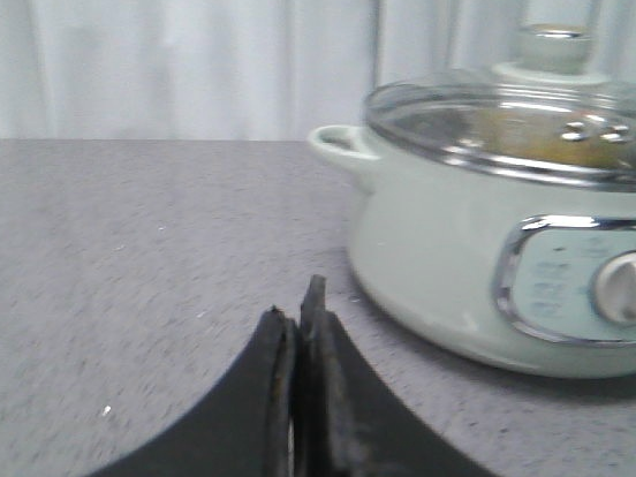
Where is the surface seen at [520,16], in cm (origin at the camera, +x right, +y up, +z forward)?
(26.7, 29.4, 75.1)

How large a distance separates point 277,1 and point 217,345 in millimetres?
484

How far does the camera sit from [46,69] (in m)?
0.692

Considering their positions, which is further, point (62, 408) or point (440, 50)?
point (440, 50)

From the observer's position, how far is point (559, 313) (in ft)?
0.980

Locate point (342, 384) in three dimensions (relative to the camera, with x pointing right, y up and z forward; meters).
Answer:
(0.004, -0.023, 0.090)

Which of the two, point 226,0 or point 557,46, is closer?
point 557,46

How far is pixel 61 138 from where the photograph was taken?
2.432 feet

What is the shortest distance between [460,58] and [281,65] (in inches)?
9.31

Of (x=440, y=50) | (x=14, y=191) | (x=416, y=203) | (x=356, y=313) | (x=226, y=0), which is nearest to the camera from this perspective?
(x=416, y=203)

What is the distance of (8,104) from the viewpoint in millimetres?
708

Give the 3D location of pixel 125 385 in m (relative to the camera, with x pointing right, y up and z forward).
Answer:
(-0.112, -0.085, 0.330)

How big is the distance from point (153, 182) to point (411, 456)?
0.590 m

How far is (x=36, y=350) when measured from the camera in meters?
0.355

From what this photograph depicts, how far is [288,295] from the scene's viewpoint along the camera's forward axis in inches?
16.66

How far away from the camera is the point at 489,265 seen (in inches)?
12.07

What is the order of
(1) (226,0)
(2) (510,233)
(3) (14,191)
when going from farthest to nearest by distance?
(1) (226,0), (3) (14,191), (2) (510,233)

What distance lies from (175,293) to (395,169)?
19.3cm

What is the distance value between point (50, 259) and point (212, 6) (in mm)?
390

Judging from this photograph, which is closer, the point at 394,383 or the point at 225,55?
the point at 394,383

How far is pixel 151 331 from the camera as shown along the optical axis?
37.7cm

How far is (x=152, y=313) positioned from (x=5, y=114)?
0.475 metres

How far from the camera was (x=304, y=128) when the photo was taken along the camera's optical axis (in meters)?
0.774
